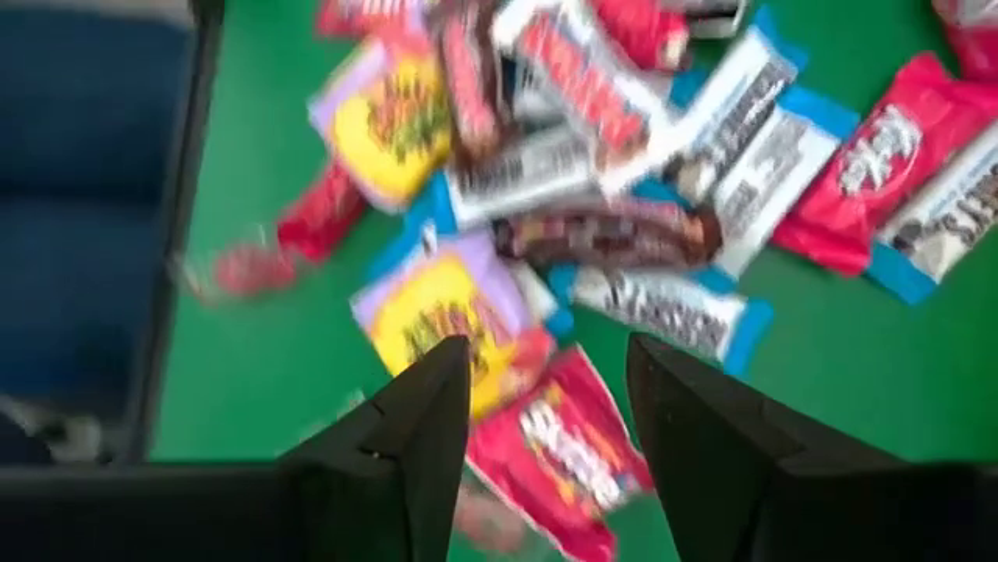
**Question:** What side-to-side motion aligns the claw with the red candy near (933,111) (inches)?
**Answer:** right 6.3 inches

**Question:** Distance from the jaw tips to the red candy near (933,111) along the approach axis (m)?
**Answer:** about 0.111 metres

